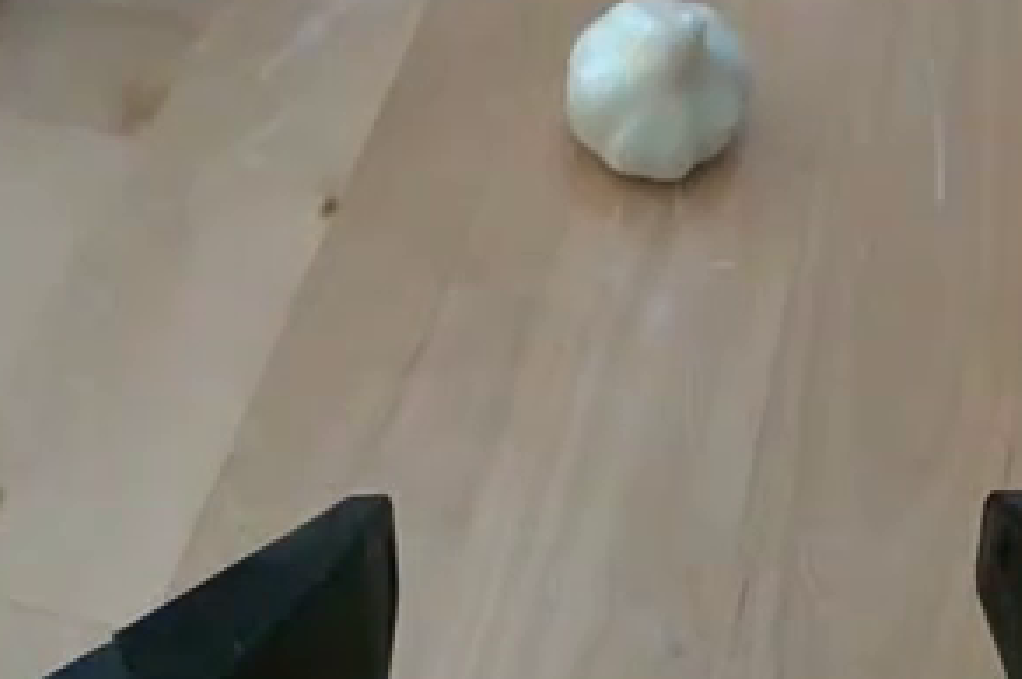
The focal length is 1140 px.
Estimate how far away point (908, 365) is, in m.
0.217
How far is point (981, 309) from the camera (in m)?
0.223
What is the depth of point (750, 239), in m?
0.230
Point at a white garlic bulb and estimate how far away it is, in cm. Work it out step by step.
Pixel: (659, 68)
Edge pixels: (568, 87), (747, 87)
Size in pixels = 747 - 568 = 179 px
Physical size ≈ 3.6 cm
Depth = focal length × physical size / size in pixels = 1140 × 3.6 / 179 = 22.9 cm
